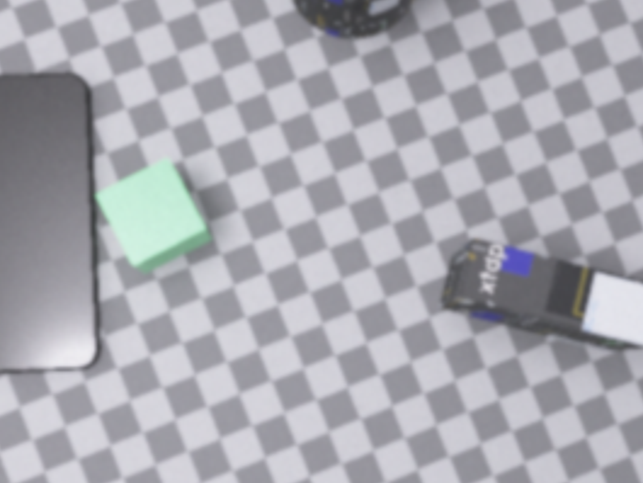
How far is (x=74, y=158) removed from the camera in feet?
1.655

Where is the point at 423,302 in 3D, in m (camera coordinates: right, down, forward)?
(0.050, 0.030, 0.506)

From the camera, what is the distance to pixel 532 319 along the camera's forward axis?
0.448 meters

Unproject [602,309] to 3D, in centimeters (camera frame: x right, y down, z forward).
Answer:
(11.9, 2.9, 43.9)

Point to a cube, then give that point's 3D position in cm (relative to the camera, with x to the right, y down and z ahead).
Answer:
[154,217], at (-7.5, -1.0, 47.3)

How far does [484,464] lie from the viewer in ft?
1.628

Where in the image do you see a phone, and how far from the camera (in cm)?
[23,224], 50.0 cm

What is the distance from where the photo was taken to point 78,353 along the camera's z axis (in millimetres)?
492

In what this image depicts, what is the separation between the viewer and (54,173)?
1.652ft

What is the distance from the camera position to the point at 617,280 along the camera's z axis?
0.441 metres

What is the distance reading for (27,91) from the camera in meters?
0.508

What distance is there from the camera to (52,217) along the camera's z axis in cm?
50.1

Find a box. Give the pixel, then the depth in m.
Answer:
[552, 297], 0.439 m
